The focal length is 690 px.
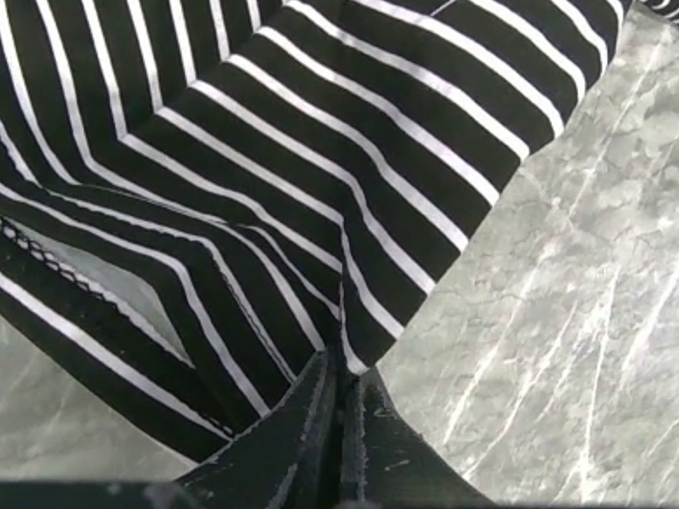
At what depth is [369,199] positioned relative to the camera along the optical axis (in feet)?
0.514

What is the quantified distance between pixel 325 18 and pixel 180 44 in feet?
0.118

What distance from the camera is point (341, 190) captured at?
0.169 meters

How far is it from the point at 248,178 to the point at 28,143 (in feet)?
0.165

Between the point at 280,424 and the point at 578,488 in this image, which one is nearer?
the point at 280,424

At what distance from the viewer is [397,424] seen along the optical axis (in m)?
0.101

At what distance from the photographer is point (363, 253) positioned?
153mm

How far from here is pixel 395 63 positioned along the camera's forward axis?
15.8 centimetres

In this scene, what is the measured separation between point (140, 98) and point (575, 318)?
0.184 meters

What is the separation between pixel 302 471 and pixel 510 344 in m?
0.183

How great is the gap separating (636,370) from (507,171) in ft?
0.624

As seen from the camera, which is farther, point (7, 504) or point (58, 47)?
point (58, 47)

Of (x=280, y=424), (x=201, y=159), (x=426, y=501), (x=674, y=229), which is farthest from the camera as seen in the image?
(x=674, y=229)

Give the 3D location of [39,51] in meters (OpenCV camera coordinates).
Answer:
(-0.065, -0.044, 0.154)

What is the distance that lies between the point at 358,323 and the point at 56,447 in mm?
91

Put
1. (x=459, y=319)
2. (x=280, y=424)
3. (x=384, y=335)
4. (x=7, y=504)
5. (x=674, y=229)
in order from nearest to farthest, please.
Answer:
(x=7, y=504) < (x=280, y=424) < (x=384, y=335) < (x=459, y=319) < (x=674, y=229)

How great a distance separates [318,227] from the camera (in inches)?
6.78

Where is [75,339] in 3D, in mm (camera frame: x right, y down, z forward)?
(-60, 19, 158)

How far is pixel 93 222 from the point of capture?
6.35 inches

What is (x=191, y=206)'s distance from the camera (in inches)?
6.85

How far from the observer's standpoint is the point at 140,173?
0.169m

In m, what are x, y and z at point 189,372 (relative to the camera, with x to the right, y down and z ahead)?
(-0.036, 0.029, 0.167)
